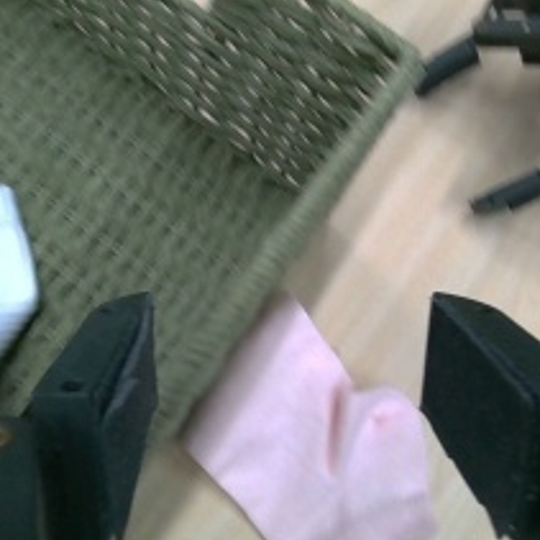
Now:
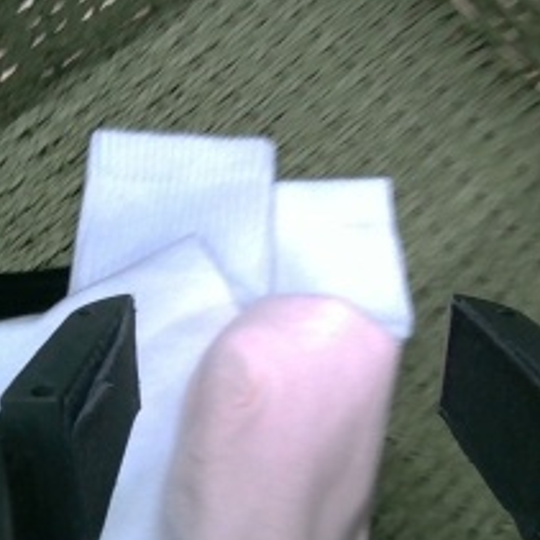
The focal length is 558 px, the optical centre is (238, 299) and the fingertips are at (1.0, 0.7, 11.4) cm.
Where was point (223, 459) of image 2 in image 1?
out of view
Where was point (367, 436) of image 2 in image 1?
out of view
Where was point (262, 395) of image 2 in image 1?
out of view
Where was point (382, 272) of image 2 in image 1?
[9, 262]
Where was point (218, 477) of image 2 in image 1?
out of view
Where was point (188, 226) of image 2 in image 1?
out of view
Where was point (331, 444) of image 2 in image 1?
out of view
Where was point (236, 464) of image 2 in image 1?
out of view
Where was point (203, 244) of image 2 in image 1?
out of view
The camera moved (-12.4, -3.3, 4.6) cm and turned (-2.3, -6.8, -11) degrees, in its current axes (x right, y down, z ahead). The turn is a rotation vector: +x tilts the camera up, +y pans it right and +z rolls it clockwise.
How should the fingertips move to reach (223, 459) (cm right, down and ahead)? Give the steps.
In image 1: out of view, so can't triangulate
Estimated depth ~ 13.7 cm
Right of the camera = (x - centre x) * depth / focal length = (223 - 238) * 13.7 / 558 = -0.4 cm
Down from the camera = (y - centre y) * depth / focal length = (459 - 299) * 13.7 / 558 = 3.9 cm
Offset = (right, down, depth) - fingertips = (-0.4, 3.9, 13.7) - (1.0, 0.7, 11.4) = (-1.4, 3.2, 2.3) cm
Between the fingers? no
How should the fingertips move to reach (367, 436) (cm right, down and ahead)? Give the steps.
In image 1: out of view, so can't triangulate
Estimated depth ~ 15.7 cm
Right of the camera = (x - centre x) * depth / focal length = (367 - 238) * 15.7 / 558 = 3.6 cm
Down from the camera = (y - centre y) * depth / focal length = (436 - 299) * 15.7 / 558 = 3.9 cm
Offset = (right, down, depth) - fingertips = (3.6, 3.9, 15.7) - (1.0, 0.7, 11.4) = (2.6, 3.2, 4.3) cm
Between the fingers? no
